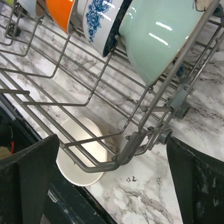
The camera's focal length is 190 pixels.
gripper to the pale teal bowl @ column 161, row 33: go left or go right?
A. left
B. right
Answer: B. right
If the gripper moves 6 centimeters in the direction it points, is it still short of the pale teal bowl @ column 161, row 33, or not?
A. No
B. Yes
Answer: B. Yes
